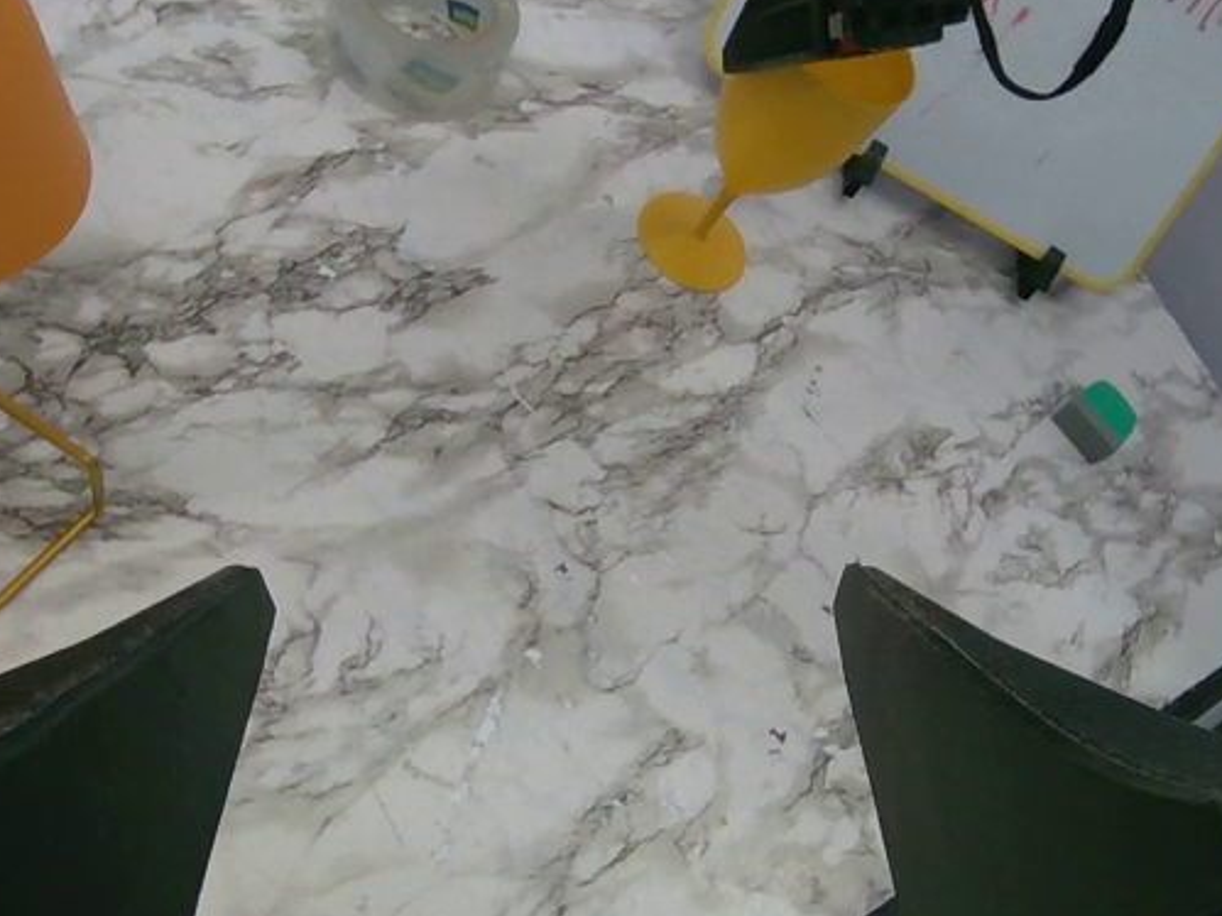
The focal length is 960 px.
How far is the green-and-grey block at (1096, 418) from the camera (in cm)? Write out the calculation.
Physical size ≈ 4.7 cm
Edge pixels: (1074, 392), (1120, 446)
Apparent size = sqrt((1120 - 1074)^2 + (446 - 392)^2) = 71 px
Distance from the camera = focal length * physical size / apparent size = 960 * 4.7 / 71 = 63.5 cm
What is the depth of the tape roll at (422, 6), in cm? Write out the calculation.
Physical size ≈ 10.7 cm
Edge pixels: (331, 22), (517, 22)
Apparent size = 517 - 331 = 186 px
Distance from the camera = focal length * physical size / apparent size = 960 * 10.7 / 186 = 55.2 cm
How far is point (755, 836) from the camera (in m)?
0.458
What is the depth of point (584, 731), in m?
0.447
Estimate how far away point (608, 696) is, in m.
0.459
